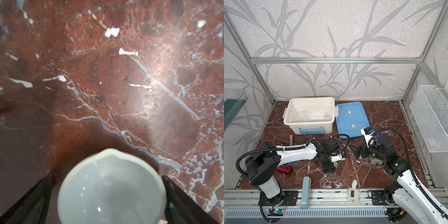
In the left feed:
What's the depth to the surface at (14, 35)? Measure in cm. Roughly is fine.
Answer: about 7cm
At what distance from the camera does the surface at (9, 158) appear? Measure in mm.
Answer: about 87mm
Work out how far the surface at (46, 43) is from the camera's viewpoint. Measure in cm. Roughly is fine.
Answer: about 7cm
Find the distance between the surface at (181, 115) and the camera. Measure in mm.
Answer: about 93mm
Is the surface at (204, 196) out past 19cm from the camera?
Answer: no
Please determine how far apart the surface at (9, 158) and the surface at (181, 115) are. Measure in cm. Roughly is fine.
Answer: about 13cm
